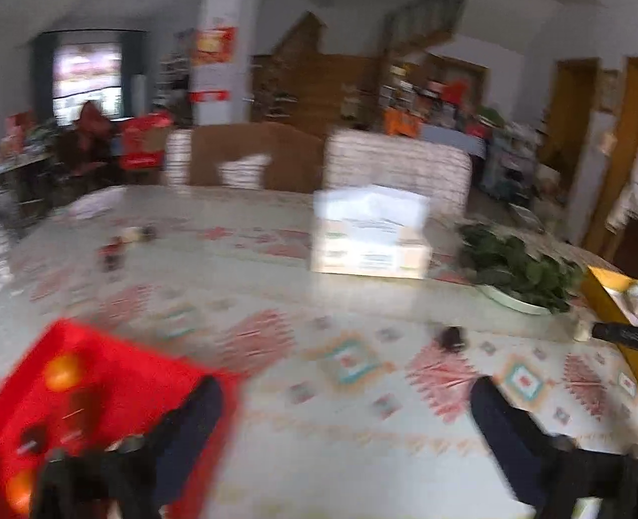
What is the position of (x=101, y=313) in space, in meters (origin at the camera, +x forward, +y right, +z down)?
(0.294, -0.260, 0.055)

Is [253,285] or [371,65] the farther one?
[371,65]

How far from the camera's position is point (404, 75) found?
93.58 inches

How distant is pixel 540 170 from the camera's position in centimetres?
281.6

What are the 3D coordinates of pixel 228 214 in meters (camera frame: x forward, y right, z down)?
(0.534, -0.162, -0.082)

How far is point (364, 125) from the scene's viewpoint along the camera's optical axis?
2.992 m

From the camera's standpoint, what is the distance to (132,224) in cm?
49.9

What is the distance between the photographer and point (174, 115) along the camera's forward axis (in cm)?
231.4

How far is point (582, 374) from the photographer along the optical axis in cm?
23.4

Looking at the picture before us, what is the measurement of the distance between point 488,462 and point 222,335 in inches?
10.29

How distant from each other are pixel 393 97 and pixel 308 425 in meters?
2.702

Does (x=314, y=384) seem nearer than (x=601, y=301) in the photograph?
Yes

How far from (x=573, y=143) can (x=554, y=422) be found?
3454mm

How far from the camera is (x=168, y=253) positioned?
41.2 centimetres

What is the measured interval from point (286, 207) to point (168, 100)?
8.367 ft

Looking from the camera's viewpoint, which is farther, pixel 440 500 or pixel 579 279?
pixel 579 279

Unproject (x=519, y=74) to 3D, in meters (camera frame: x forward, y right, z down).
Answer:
(3.134, 2.752, -2.781)

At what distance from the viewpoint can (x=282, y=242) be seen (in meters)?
0.449

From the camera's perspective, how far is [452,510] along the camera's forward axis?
140 millimetres

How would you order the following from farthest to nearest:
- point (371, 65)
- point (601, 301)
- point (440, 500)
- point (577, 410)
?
point (371, 65), point (601, 301), point (577, 410), point (440, 500)

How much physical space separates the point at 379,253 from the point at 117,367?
0.311m

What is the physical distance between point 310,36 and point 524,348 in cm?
463.8

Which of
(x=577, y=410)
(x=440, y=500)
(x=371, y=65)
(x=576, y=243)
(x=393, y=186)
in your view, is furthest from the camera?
(x=371, y=65)
